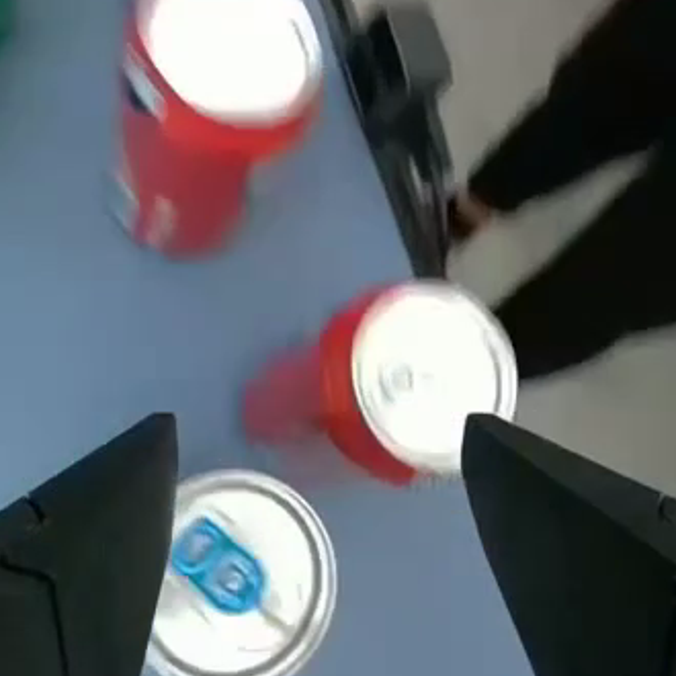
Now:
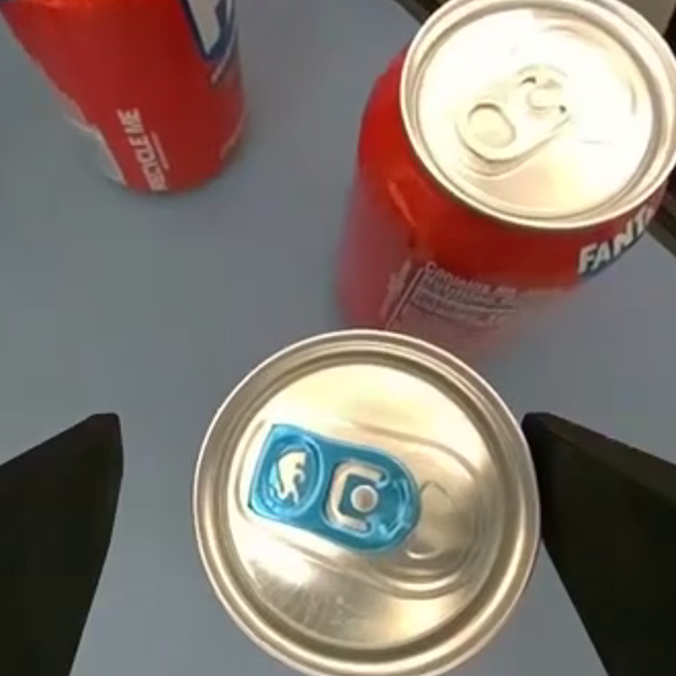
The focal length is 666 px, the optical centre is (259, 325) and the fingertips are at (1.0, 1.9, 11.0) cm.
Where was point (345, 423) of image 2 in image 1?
[241, 529]
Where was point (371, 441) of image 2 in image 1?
[250, 548]
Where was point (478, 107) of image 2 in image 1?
[398, 362]
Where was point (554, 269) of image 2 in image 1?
[392, 476]
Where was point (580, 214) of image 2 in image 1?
[421, 456]
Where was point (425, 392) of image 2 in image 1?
[292, 533]
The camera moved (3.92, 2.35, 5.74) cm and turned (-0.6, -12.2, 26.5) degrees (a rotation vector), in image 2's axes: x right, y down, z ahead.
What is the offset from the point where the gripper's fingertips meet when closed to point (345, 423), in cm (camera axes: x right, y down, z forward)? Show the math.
Match in image 1: (241, 529)
Lens distortion: small
Without the rotation = (241, 529) rotated by (0.6, 12.2, -26.5) degrees = (474, 481)
Shift in x = 474 − 345 = 129 px
Pixels from centre = 474 − 259 = 215 px
Depth = (focal length × move right − pixels from centre × move ahead) ÷ shift = (666 × 3.92 − 215 × 5.74) ÷ 129 = (2610.72 − 1234.1) ÷ 129 = 1376.62 ÷ 129 = 10.7 cm
Right of the camera = (x − centre x) × depth ÷ focal length = (345 − 259) × 10.7 ÷ 666 = 1.4 cm
Down from the camera = (y − centre y) × depth ÷ focal length = (423 − 325) × 10.7 ÷ 666 = 1.6 cm
From the fingertips = (right, down, depth) − fingertips = (1.4, 1.6, 10.7) − (1.0, 1.9, 11.0) = (0.4, -0.3, -0.3) cm
Would the fingertips close on that exact spot? yes
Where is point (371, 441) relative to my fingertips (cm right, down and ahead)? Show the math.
Match in image 1: (250, 548)
Lens distortion: small
Without the rotation = (250, 548) rotated by (0.6, 12.2, -26.5) degrees = (492, 495)
Shift in x = 492 − 371 = 121 px
Pixels from centre = 492 − 259 = 233 px
Depth = (focal length × move right − pixels from centre × move ahead) ÷ shift = (666 × 3.92 − 233 × 5.74) ÷ 121 = (2610.72 − 1337.42) ÷ 121 = 1273.3 ÷ 121 = 10.5 cm
Right of the camera = (x − centre x) × depth ÷ focal length = (371 − 259) × 10.5 ÷ 666 = 1.8 cm
Down from the camera = (y − centre y) × depth ÷ focal length = (441 − 325) × 10.5 ÷ 666 = 1.8 cm
From the fingertips = (right, down, depth) − fingertips = (1.8, 1.8, 10.5) − (1.0, 1.9, 11.0) = (0.8, -0.1, -0.5) cm
Would the fingertips close on that exact spot? yes
